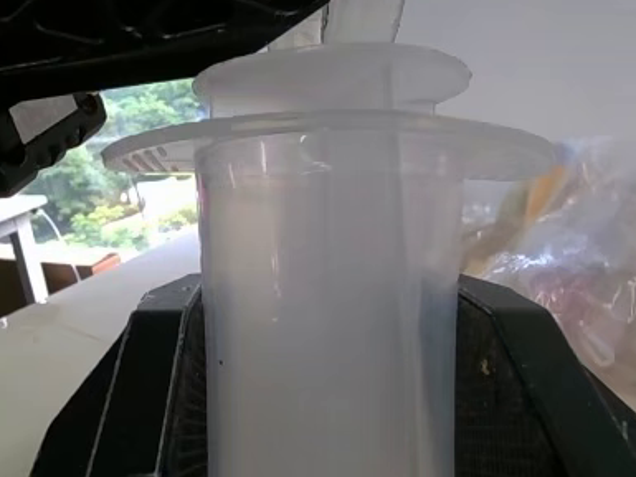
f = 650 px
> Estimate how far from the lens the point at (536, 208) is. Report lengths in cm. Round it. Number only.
46
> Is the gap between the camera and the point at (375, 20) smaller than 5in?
Yes.
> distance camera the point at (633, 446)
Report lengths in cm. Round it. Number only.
6
